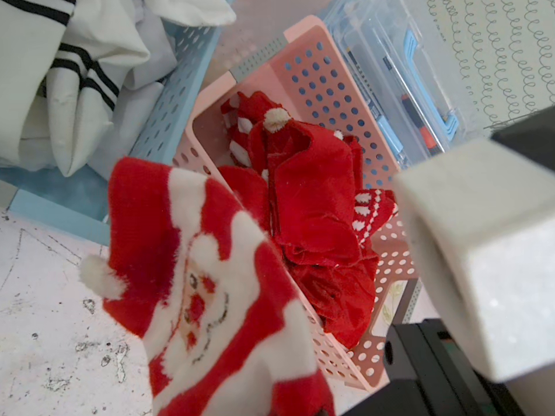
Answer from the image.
The surface at (369, 355) lies at roughly 394 mm from the camera.
The surface at (35, 402) and the surface at (430, 221) differ in depth, and the closer of them is the surface at (430, 221).
Depth comparison of the surface at (440, 138) and the surface at (121, 61): the farther is the surface at (440, 138).
The surface at (539, 0) is farther from the camera than the surface at (473, 196) by 476 mm.
